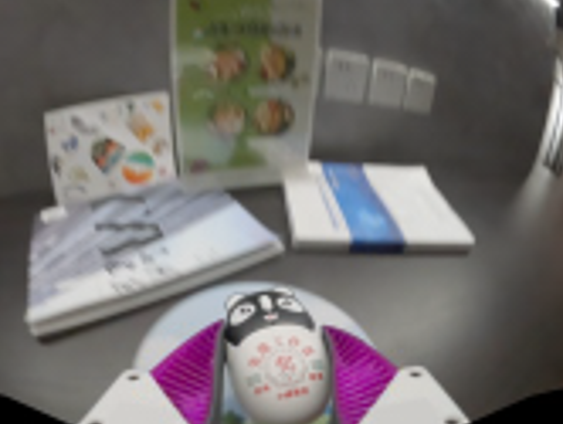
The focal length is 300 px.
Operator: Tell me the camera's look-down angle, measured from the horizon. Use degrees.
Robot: 33°
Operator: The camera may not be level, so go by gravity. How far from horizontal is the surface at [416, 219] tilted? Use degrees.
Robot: 1°
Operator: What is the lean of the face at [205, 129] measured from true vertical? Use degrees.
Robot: 2°
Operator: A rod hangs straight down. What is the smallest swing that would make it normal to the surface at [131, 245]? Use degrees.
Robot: 1°
